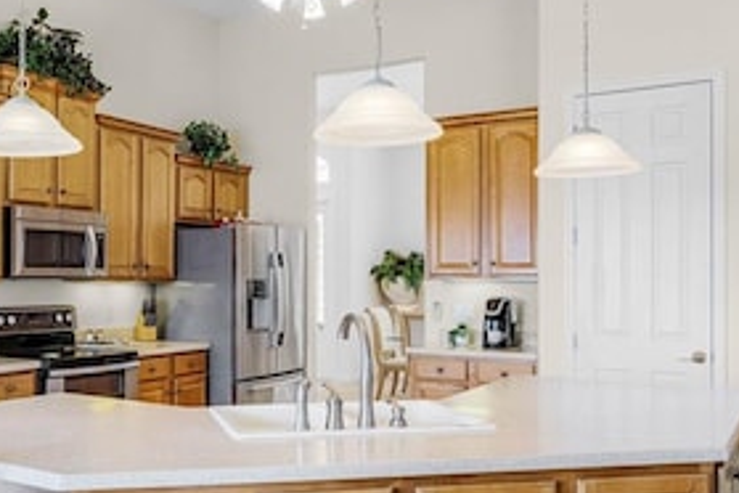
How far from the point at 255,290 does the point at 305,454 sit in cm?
402

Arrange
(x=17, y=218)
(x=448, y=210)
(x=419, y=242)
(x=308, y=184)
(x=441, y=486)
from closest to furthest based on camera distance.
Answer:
(x=441, y=486) < (x=17, y=218) < (x=448, y=210) < (x=308, y=184) < (x=419, y=242)

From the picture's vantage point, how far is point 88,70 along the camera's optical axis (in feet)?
16.9

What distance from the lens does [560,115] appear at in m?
5.02

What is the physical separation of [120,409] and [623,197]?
315 centimetres

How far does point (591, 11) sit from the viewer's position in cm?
498

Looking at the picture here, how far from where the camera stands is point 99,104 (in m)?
5.76

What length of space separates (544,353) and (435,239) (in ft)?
3.73

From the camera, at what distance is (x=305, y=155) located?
22.1 feet

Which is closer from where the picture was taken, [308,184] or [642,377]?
[642,377]

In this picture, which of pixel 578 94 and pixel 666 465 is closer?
pixel 666 465

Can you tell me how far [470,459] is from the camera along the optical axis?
84.3 inches

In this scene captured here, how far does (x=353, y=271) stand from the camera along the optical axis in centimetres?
1055

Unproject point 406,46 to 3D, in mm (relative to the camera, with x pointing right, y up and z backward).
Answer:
(242, 1449, -6390)

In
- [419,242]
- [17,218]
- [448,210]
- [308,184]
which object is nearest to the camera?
[17,218]

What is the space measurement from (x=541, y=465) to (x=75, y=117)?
12.8ft

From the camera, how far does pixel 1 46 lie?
15.8ft

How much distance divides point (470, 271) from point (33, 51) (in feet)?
9.97

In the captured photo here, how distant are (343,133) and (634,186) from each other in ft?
8.55

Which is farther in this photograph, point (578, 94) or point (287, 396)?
point (287, 396)

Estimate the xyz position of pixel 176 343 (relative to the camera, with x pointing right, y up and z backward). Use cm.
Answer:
(-140, -70, -602)

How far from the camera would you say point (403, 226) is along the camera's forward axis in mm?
10871

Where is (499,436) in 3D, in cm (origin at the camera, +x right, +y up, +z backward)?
(34, -52, -240)
